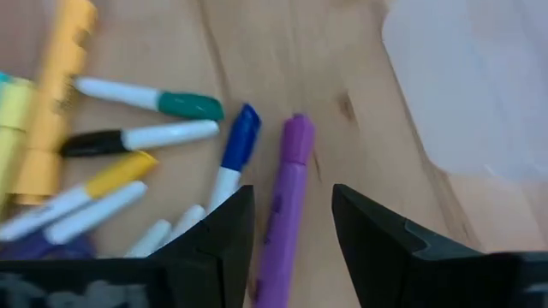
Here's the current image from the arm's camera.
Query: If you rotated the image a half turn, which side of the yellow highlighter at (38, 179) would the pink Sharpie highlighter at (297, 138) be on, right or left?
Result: left
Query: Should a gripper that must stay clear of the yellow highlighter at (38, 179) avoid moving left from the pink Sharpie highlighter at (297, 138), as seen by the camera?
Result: yes
